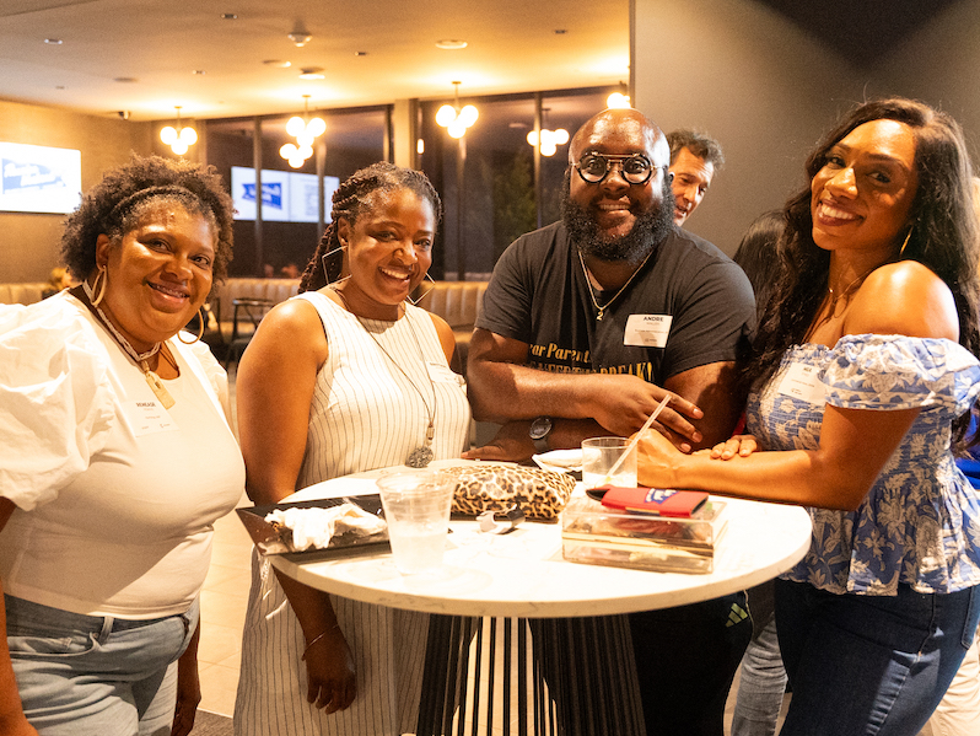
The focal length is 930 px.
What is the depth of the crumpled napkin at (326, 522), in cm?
127.3
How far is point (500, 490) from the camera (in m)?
1.497
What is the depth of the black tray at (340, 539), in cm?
127.8
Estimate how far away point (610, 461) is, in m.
1.582
